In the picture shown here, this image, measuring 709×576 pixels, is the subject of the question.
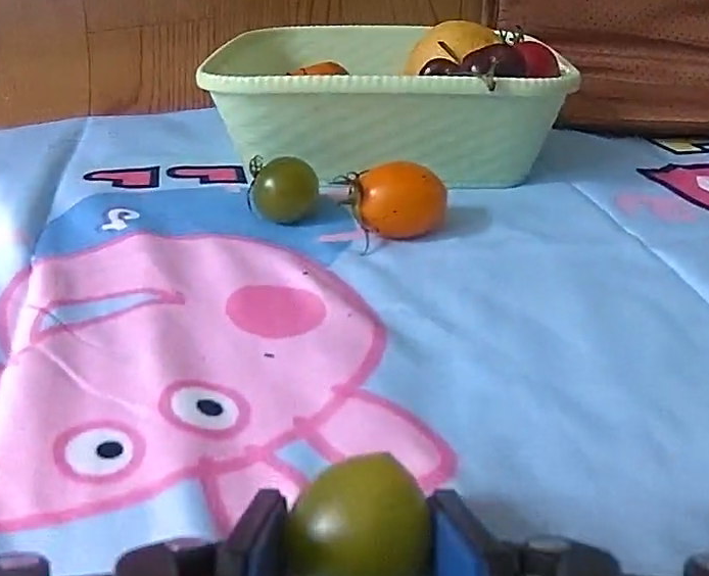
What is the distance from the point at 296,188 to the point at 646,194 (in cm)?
16.4

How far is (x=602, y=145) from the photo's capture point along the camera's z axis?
40.1cm

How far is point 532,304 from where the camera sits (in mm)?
249

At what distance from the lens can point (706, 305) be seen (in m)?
0.249

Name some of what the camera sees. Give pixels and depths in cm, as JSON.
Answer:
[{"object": "blue cloth", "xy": [553, 285], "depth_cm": 26.0}]

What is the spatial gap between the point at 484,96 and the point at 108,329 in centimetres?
17.6

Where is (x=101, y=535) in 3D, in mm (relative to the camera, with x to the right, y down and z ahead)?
(-58, 56, 160)

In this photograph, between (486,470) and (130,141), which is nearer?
(486,470)

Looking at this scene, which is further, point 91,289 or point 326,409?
point 91,289

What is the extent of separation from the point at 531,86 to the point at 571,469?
17.7 centimetres

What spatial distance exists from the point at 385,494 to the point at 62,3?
1.483 ft

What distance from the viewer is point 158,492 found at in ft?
0.567

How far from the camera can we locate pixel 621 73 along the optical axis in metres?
0.534

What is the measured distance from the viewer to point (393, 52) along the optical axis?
0.453 metres

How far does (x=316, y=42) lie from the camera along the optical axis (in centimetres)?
45.5

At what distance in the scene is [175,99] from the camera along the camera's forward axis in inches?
19.26

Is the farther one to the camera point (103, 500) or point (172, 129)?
point (172, 129)

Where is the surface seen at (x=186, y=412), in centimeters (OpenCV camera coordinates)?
(-4.5, 3.3, 20.0)
